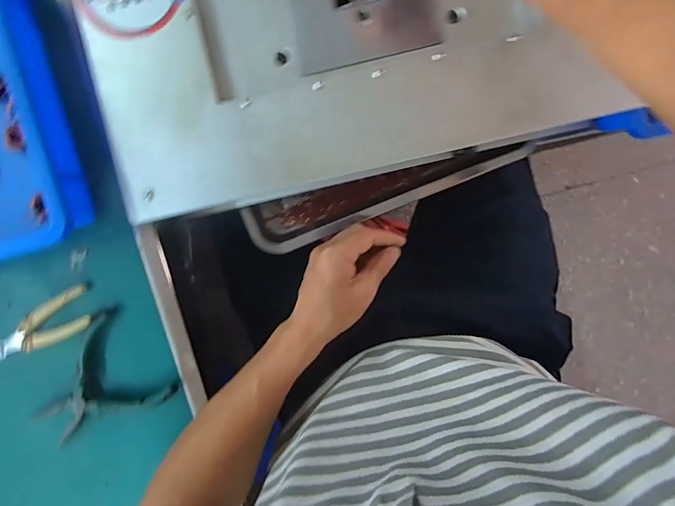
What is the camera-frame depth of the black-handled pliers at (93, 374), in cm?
41.0
